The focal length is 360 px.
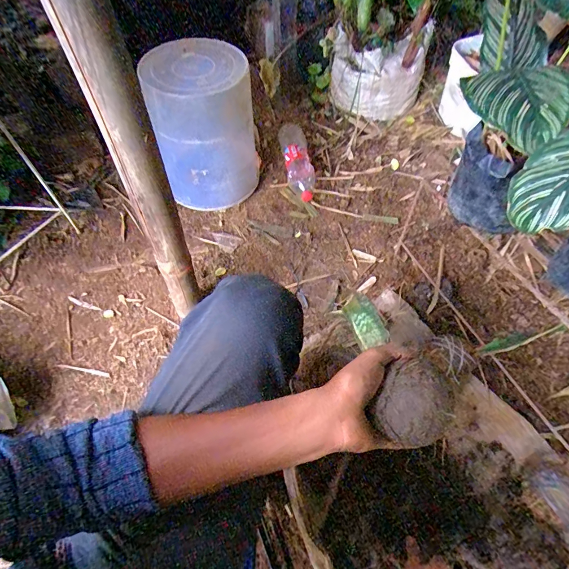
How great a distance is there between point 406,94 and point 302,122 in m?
0.37

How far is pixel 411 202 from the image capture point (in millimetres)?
1078

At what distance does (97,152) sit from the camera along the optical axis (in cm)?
118.2

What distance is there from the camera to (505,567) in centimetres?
58.0

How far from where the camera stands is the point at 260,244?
40.28 inches

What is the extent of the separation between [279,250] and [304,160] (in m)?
0.33

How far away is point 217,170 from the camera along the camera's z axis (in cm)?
97.9

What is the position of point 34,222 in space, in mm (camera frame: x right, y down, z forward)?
(-711, -177, 1018)

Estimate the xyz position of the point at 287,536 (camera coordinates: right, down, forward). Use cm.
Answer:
(0.6, 45.1, 63.9)

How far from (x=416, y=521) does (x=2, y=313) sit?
3.414 feet

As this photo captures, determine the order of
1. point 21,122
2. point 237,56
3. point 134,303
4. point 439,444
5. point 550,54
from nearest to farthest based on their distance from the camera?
point 550,54 < point 439,444 < point 237,56 < point 134,303 < point 21,122

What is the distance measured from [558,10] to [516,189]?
0.22 meters

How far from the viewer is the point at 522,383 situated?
0.79 meters

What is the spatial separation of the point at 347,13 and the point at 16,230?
46.20 inches

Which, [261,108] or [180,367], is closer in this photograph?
[180,367]

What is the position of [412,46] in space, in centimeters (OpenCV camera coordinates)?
(40.2, -75.0, 112.6)

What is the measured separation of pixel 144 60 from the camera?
863 millimetres

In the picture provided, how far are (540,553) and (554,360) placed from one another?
1.359 ft

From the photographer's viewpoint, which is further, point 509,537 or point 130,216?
point 130,216

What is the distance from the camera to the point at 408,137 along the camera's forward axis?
124.2 cm

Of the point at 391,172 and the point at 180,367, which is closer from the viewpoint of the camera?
the point at 180,367

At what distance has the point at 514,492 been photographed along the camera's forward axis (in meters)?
0.67

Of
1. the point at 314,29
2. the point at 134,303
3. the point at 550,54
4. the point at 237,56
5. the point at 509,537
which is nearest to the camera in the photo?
the point at 550,54
